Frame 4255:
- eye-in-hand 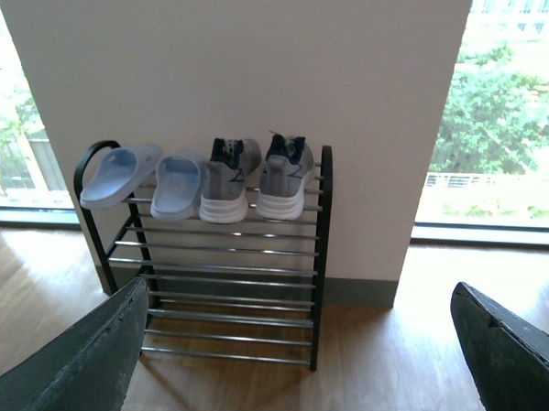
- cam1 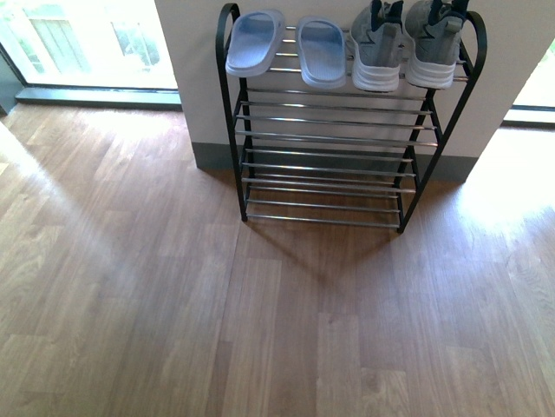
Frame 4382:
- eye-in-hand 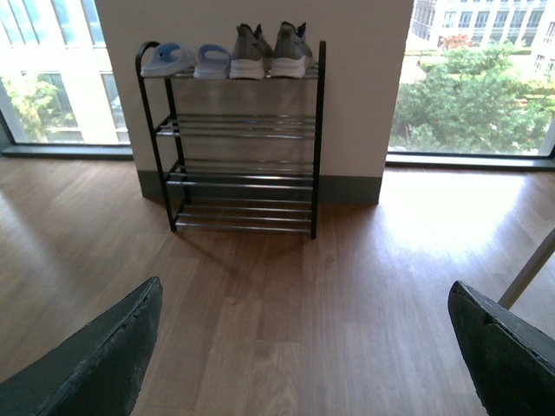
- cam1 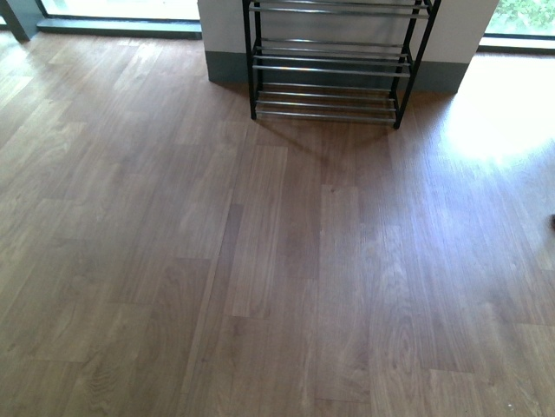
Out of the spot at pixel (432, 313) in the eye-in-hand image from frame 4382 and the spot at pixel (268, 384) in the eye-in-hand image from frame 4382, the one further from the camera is the spot at pixel (432, 313) in the eye-in-hand image from frame 4382.
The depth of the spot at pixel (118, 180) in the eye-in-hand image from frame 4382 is 1540 millimetres.
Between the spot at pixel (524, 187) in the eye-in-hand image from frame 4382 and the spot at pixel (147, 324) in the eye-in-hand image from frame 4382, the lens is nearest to the spot at pixel (147, 324) in the eye-in-hand image from frame 4382.
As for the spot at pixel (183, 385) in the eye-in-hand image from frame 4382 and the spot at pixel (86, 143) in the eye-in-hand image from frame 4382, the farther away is the spot at pixel (86, 143) in the eye-in-hand image from frame 4382.
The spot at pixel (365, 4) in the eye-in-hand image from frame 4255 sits 587 millimetres from the camera.
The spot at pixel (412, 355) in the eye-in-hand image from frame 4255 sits 921 millimetres from the camera.
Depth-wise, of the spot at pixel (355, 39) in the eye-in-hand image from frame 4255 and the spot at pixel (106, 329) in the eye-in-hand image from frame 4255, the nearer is the spot at pixel (106, 329) in the eye-in-hand image from frame 4255.
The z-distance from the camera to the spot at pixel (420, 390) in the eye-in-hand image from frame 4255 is 851 millimetres.
